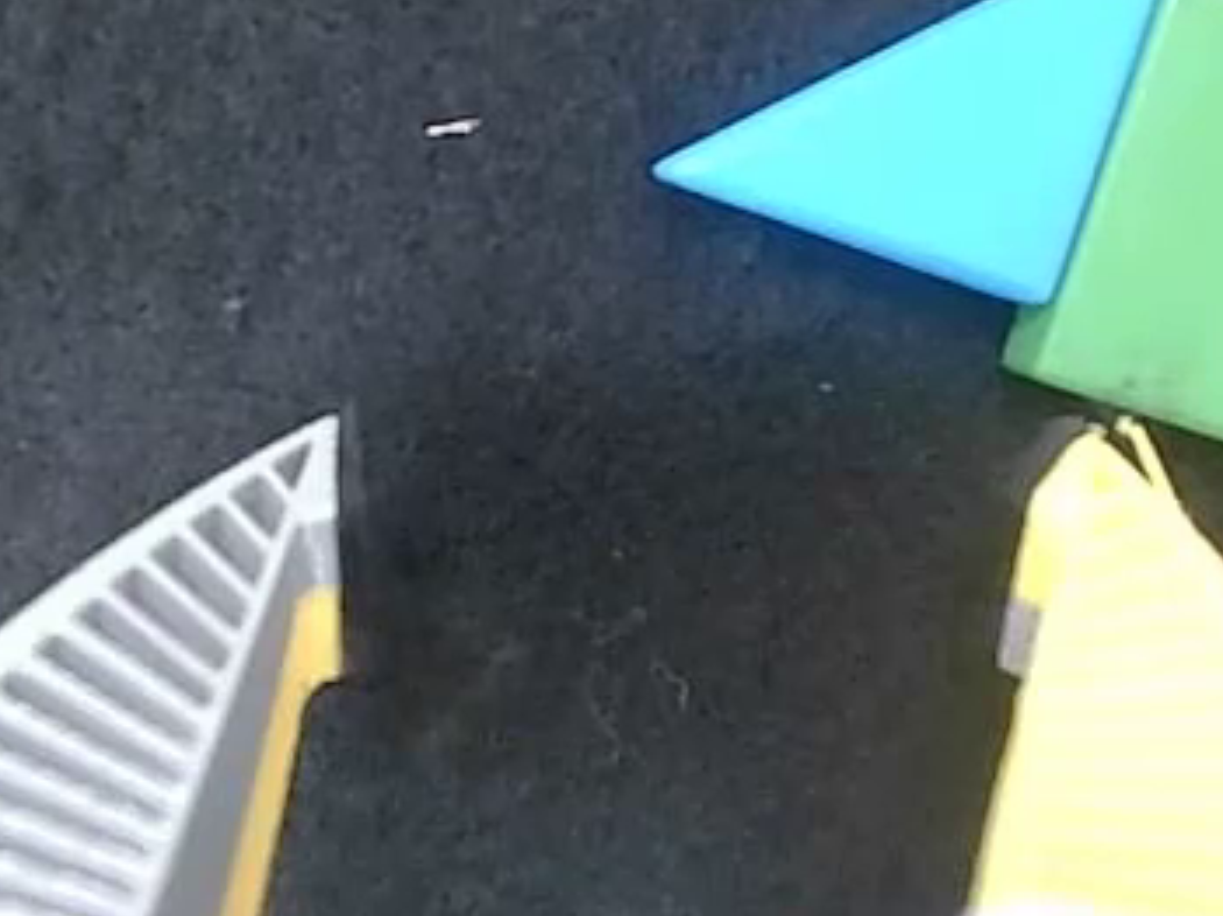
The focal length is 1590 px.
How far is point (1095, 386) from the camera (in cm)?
13.0
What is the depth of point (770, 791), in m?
0.140
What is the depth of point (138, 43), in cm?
13.3
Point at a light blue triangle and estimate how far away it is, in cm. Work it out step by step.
Pixel: (952, 127)
Edges: (911, 37), (1041, 300)
Size in pixels = √((1041 − 911)² + (300 − 37)²) = 293 px
Real size ≈ 2.4 cm
Depth = focal length × real size ÷ size in pixels = 1590 × 2.4 ÷ 293 = 13.0 cm
